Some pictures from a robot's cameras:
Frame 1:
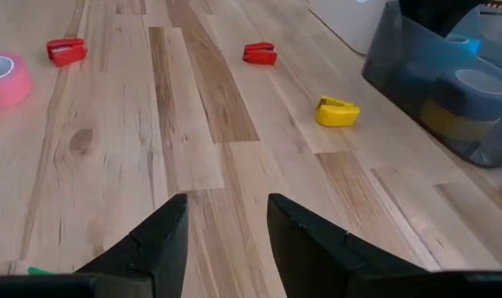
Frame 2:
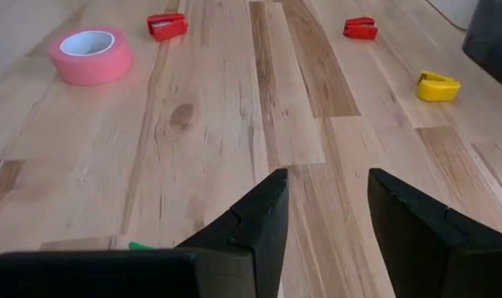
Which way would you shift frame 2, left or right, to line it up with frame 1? left
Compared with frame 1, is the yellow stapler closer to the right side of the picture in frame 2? yes
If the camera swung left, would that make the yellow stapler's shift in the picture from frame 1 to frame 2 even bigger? yes
